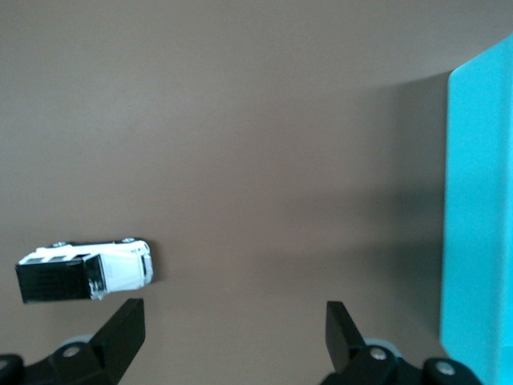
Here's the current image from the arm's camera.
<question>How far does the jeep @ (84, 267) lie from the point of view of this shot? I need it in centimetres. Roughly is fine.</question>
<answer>Approximately 30 centimetres.</answer>
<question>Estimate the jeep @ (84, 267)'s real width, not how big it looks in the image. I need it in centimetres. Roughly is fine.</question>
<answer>Approximately 6 centimetres.</answer>
